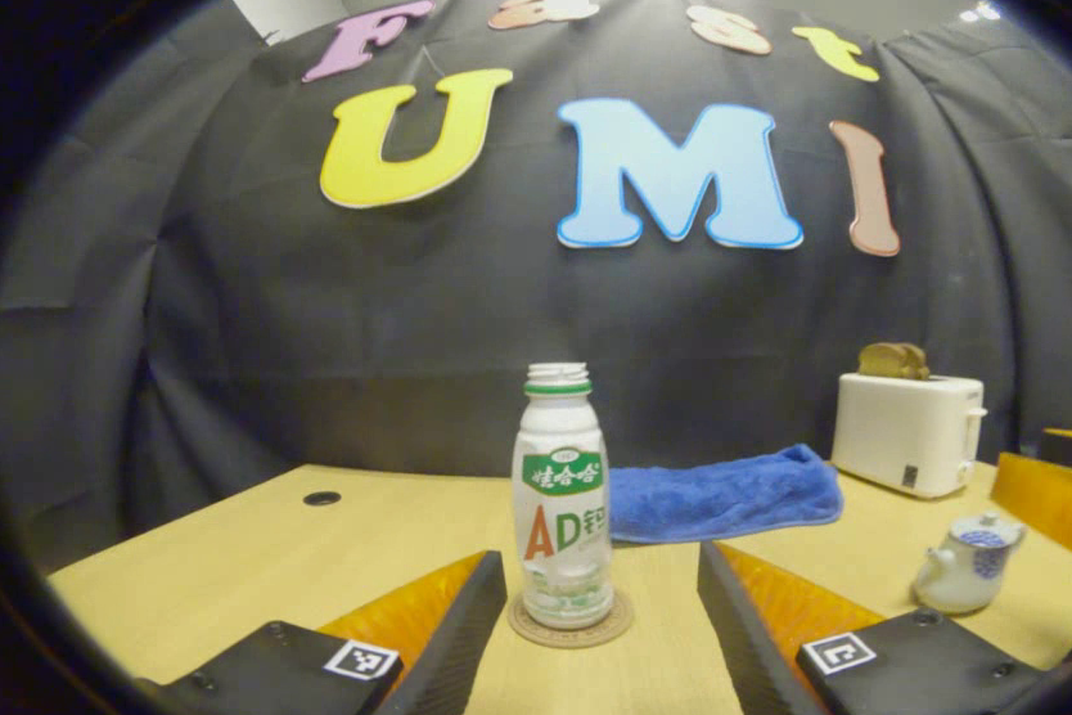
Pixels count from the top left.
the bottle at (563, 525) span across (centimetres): 5.8
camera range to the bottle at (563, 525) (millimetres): 238
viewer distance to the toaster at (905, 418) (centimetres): 43.9
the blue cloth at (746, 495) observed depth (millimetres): 450
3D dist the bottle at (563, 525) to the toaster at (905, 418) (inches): 18.8
